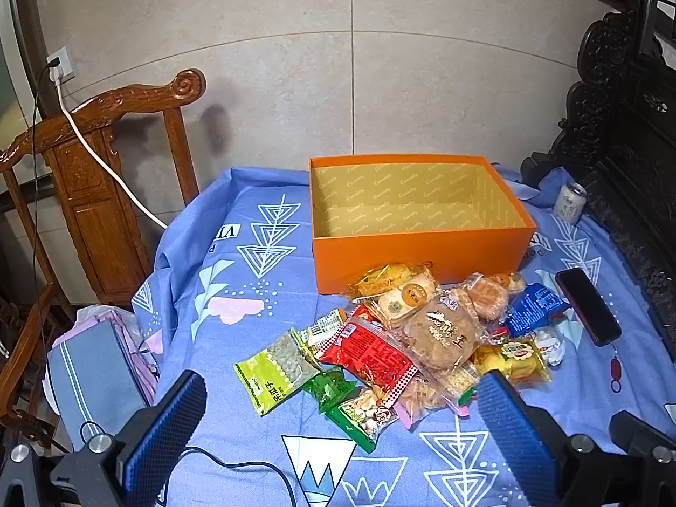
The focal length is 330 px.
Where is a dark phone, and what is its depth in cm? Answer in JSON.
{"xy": [602, 326], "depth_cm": 43.7}
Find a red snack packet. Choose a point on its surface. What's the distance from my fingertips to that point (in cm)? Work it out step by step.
Where the fingertips would meet: at (340, 367), depth ≈ 13.1 cm
Red snack packet: at (359, 348), depth ≈ 39.4 cm
Forward = object depth − fingertip depth = 39.4 − 13.1 = 26.3 cm
Right of the fingertips ≈ 2.2 cm
Down from the fingertips ≈ 4.6 cm
Distance = √(forward² + right² + down²) = √(26.3² + 2.2² + 4.6²) = 26.8 cm
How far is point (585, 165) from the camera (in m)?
0.58
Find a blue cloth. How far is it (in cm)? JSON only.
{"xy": [230, 280], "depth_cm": 53.1}
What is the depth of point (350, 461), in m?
0.35
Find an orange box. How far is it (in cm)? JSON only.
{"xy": [449, 212], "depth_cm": 63.8}
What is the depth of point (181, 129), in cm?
49.0
